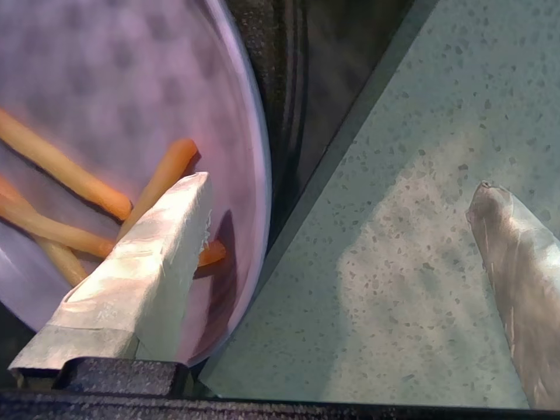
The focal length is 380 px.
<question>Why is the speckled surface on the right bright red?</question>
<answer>It isn't red; the speckled surface is a grayish green.</answer>
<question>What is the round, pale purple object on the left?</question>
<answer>It looks like a plate or shallow dish.</answer>
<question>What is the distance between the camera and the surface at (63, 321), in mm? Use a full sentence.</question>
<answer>Seen from the camera, the surface at (63, 321) lies at a depth of 75 mm.</answer>
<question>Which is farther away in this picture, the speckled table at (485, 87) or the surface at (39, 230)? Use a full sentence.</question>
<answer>Of the pair the speckled table at (485, 87) and the surface at (39, 230), the one farther out is the surface at (39, 230).</answer>
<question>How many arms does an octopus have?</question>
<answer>Eight arms</answer>
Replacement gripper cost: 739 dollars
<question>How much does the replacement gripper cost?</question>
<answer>The replacement gripper costs 739 dollars.</answer>
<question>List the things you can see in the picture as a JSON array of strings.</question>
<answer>["purple plate", "orange sticks that look like fries", "speckled gray-green surface", "two gripper fingers wrapped in pale tape"]</answer>
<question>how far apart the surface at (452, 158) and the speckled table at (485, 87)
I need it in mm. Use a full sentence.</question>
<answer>The 3D distance between the surface at (452, 158) and the speckled table at (485, 87) comes to 32 mm.</answer>
